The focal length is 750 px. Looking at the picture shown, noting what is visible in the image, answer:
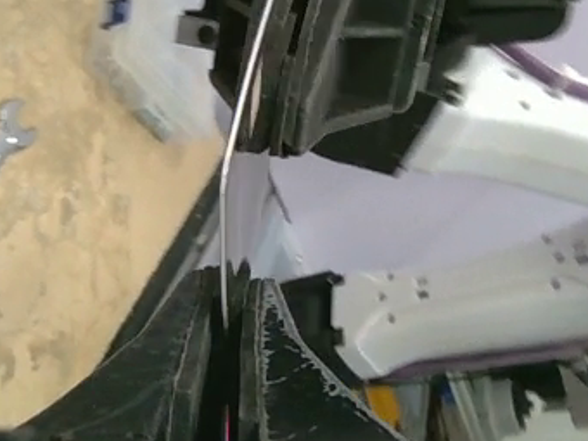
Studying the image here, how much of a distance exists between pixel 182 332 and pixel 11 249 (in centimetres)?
39.1

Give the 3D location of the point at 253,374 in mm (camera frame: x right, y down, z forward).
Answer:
(-5, 19, 93)

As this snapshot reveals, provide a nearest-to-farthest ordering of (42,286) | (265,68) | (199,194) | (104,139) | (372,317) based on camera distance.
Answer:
1. (265,68)
2. (42,286)
3. (372,317)
4. (104,139)
5. (199,194)

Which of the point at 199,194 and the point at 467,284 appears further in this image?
the point at 199,194

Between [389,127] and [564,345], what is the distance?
0.772 ft

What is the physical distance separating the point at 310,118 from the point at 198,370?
0.079 meters

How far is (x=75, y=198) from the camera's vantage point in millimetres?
531

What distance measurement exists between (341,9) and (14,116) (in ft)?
1.224

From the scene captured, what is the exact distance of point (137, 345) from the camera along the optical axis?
0.334 ft

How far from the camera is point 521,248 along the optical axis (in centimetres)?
49.6

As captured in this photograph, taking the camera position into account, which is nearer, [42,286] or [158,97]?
[42,286]

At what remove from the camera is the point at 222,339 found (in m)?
0.107

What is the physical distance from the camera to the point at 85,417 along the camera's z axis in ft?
0.255

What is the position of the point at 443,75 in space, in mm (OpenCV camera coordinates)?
(68, -66, 338)

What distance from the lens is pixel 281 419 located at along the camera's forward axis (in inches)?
3.09

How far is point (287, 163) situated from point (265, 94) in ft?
2.285

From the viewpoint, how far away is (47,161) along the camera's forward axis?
1.675 ft

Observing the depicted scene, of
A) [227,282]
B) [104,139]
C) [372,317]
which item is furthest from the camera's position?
[104,139]

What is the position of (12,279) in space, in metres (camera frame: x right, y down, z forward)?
(-0.175, 0.036, 0.461)

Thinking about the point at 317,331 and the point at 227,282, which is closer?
the point at 227,282

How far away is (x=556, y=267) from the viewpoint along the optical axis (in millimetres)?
478

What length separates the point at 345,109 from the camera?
20.2cm

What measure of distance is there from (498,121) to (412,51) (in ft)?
0.464
